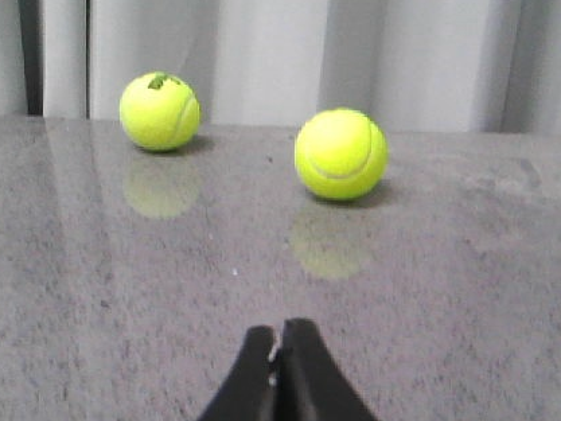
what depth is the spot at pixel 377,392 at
roughly 28.1 centimetres
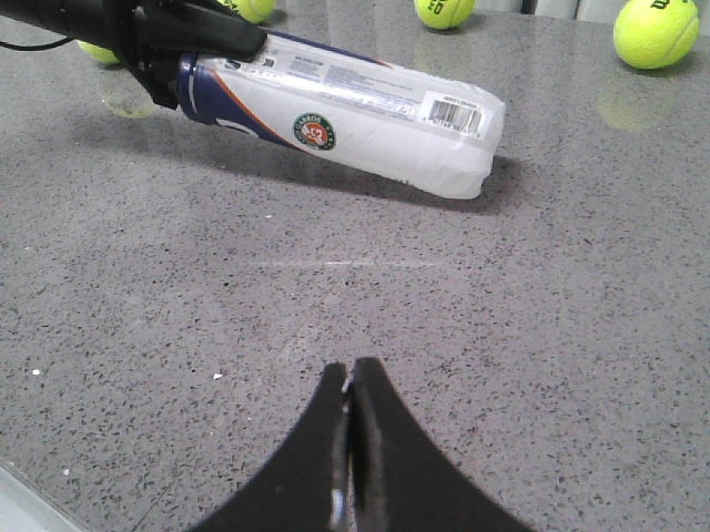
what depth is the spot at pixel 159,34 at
roughly 35.1 centimetres
